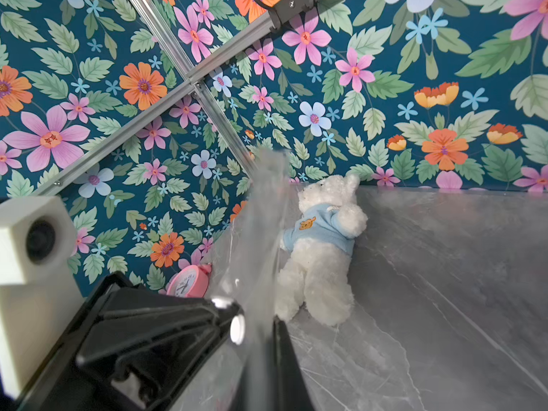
How far back from the point at <521, 140> is the point at <197, 230> along the optical axis?
1) 75.4 cm
2) 45.5 cm
Answer:
2) 45.5 cm
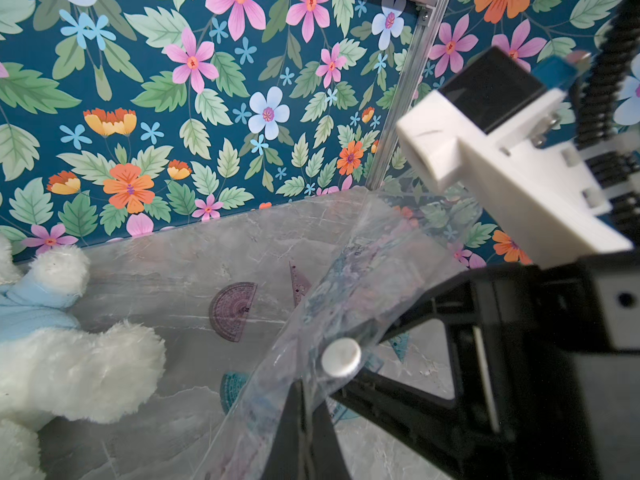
How far back from the point at <57, 316> is the point at <25, 55> along the optical axis?
1) 8.7 cm
2) 4.2 cm
Answer:
2) 4.2 cm
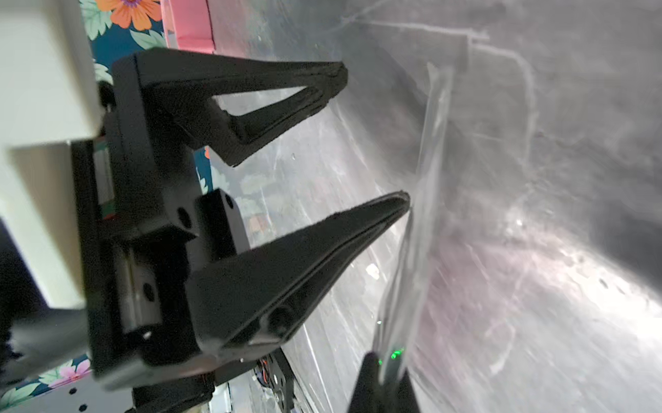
How far back from the point at <650, 14> is the point at <372, 72> along the optical axis?
1) 10.0 cm
2) 21.0 cm
Answer:
1) 10.0 cm
